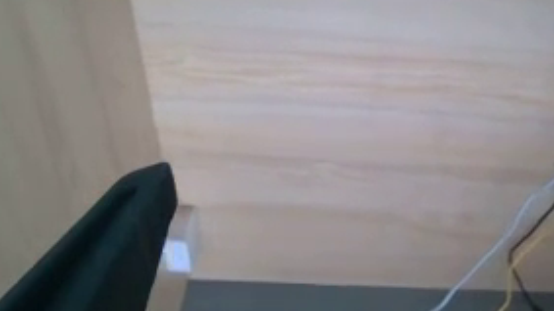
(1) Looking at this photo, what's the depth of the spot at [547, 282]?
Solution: About 122.3 cm.
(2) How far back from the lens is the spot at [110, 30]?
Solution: I'd say 83.6 cm.
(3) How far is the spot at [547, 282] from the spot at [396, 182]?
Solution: ~40.9 cm
